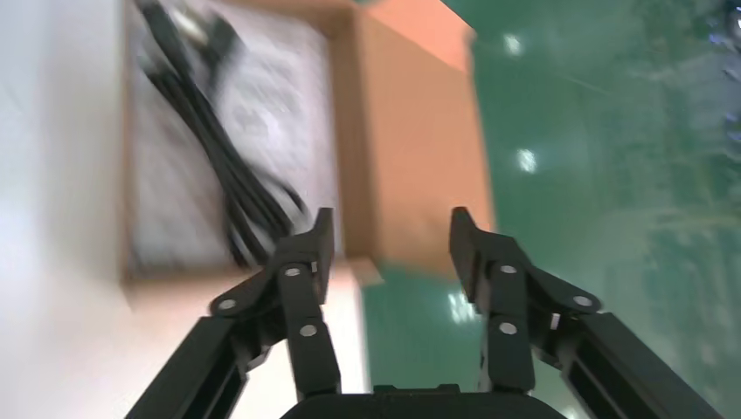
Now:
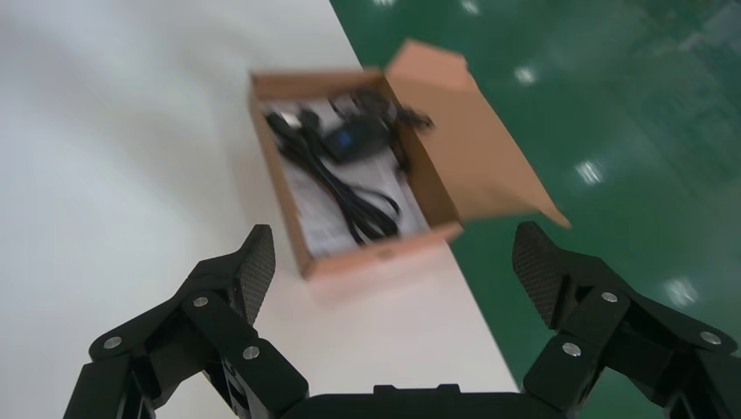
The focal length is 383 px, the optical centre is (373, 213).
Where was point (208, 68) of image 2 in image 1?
out of view
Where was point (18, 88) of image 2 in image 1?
out of view
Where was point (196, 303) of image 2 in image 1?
on the gripper
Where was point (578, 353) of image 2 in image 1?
on the gripper
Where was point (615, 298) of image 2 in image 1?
on the gripper
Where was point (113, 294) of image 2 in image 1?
out of view
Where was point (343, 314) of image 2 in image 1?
hidden
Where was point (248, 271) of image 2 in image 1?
on the gripper
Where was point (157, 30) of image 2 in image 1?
out of view
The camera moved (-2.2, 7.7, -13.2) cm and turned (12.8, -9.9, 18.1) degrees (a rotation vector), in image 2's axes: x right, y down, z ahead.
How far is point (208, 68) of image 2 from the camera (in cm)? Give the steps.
Match in image 1: out of view, so can't triangulate
Depth by eye ≈ 46.7 cm
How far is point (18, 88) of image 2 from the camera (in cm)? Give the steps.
Match in image 1: out of view, so can't triangulate
Depth by eye ≈ 36.2 cm
